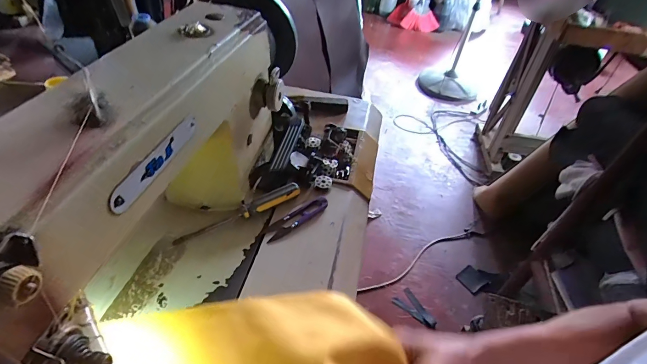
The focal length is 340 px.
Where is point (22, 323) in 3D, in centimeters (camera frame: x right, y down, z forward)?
(-14.9, 7.0, 17.0)

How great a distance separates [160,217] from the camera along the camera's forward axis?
442mm

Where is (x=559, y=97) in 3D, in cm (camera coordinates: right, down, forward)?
(129.3, -46.1, 187.6)

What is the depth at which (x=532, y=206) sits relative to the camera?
1.42 m

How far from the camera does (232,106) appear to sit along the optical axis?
370mm

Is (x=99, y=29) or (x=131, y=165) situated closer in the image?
(x=131, y=165)

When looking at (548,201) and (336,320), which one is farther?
(548,201)

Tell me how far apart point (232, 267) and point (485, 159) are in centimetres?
186.4

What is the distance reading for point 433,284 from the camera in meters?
1.29

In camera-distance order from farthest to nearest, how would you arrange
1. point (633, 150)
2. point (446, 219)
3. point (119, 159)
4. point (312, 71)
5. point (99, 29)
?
1. point (446, 219)
2. point (312, 71)
3. point (99, 29)
4. point (633, 150)
5. point (119, 159)

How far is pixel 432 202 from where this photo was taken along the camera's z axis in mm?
1650

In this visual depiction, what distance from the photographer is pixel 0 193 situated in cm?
16.9

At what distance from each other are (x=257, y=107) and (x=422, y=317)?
1.03 m

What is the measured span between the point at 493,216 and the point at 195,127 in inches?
58.47

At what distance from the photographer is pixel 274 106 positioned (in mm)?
431

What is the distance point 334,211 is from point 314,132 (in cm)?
17.9

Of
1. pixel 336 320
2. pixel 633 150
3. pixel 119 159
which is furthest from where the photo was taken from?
pixel 633 150

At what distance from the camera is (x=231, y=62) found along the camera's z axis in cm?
35.8

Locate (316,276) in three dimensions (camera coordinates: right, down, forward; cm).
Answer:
(-0.8, 10.8, 39.4)

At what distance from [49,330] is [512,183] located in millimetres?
1555

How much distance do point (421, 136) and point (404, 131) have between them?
107mm

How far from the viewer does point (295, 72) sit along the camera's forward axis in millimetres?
1410

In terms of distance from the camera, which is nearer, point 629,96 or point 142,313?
point 142,313
